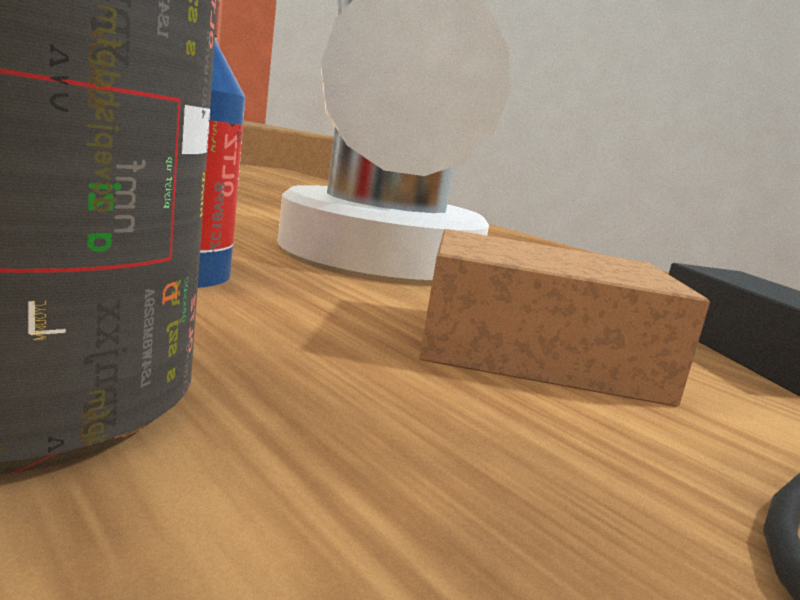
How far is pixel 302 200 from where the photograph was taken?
1.045ft

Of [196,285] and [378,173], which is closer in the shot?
[196,285]

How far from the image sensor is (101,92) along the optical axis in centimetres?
10.1

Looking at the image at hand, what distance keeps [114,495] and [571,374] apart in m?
0.14

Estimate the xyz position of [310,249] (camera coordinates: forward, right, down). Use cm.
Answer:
(31.5, -4.6, -2.6)

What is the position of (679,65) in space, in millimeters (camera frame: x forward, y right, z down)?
(2372, 1093, -917)

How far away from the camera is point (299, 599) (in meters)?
0.10

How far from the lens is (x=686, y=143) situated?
241.2 cm

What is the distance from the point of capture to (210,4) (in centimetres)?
12.1

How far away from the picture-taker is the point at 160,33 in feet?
0.35

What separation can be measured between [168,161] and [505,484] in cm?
9.9

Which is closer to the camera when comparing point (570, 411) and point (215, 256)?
point (570, 411)

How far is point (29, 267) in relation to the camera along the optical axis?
101mm

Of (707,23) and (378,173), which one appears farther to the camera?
(707,23)

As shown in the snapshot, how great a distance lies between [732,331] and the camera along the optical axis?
26.9 cm

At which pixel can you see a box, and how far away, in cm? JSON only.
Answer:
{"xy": [561, 317], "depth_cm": 19.8}

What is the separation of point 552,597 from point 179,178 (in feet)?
0.34

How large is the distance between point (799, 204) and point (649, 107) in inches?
26.47
